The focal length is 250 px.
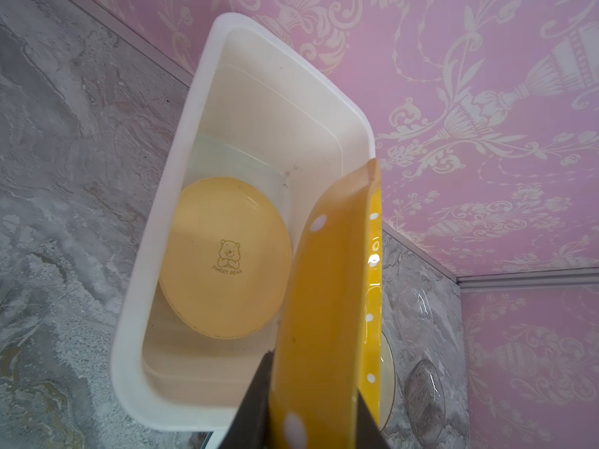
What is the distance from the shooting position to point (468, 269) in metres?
0.792

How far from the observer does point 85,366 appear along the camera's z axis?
259 mm

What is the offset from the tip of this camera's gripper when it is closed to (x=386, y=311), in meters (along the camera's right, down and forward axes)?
(0.193, 0.133, 0.468)

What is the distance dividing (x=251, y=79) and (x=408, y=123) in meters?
0.256

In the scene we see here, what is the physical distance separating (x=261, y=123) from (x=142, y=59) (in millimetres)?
189

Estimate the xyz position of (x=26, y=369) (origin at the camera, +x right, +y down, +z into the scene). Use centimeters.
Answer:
(-24.8, 12.3, 23.5)

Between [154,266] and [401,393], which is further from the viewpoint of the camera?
[401,393]

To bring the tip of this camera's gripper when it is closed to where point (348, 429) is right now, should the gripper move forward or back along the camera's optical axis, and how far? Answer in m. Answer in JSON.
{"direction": "back", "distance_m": 0.036}

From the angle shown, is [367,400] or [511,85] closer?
[367,400]

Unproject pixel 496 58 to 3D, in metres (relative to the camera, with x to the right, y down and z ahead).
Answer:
(0.240, -0.190, 0.299)

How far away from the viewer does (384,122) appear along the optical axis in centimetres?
41.3

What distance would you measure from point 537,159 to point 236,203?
48.5cm

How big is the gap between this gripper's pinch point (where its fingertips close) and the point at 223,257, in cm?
25.7

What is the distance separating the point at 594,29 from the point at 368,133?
0.799 feet

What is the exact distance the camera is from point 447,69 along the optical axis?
0.323 m

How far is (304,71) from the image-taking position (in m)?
0.294

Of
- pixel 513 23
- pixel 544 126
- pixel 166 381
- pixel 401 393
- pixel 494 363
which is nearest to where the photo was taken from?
pixel 166 381

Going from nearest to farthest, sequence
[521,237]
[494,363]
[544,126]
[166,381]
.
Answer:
[166,381]
[544,126]
[521,237]
[494,363]

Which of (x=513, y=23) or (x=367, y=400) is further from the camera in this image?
(x=513, y=23)

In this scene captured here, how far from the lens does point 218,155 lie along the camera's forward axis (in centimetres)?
39.2

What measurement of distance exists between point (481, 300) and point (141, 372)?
3.157 ft

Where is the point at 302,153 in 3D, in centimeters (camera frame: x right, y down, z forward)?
(0.5, -10.9, 41.0)

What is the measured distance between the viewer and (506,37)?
0.918 feet

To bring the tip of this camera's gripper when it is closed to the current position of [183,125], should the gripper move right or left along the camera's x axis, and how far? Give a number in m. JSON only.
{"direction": "left", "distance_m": 0.088}

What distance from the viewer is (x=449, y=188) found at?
19.84 inches

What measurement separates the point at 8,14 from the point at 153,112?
0.514ft

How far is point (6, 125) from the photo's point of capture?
26.2 centimetres
